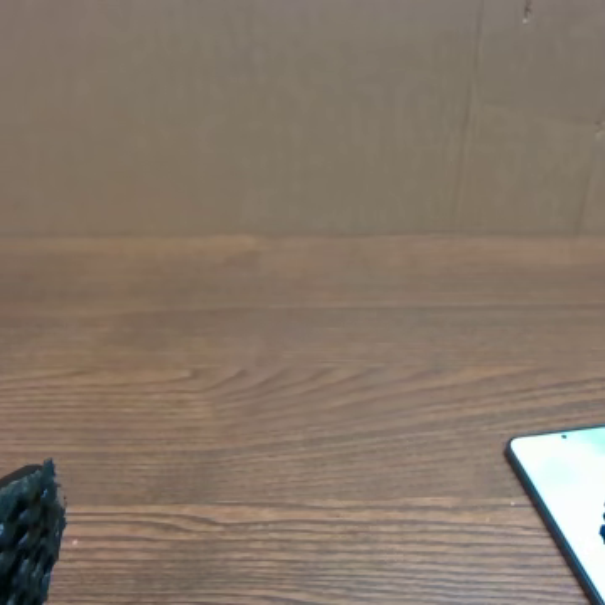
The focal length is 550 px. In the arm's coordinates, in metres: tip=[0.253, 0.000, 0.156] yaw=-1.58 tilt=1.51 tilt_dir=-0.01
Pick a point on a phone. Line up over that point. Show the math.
Phone: pixel (567, 462)
Where the gripper would land: below the picture
Offset right in the picture: about 0.144 m
Offset up in the picture: about 0.160 m
Picture right, in the arm's axes = (cos(yaw), sin(yaw)) = (cos(-1.58), sin(-1.58)) = (-0.009, -1.000)
Picture up, in the arm's axes = (-sin(yaw), cos(yaw)) = (1.000, -0.009)
Move = offset right * picture right + offset up * picture up = 0.144 * (-0.009, -1.000) + 0.160 * (1.000, -0.009) = (0.159, -0.145) m
New position = tip + move = (0.253, 0.000) + (0.159, -0.145) = (0.412, -0.145) m
Length of the move = sqrt(0.159^2 + (-0.145)^2) = 0.215 m
Lined up before moving (within 0.02 m)? 0.215 >= 0.02, so no
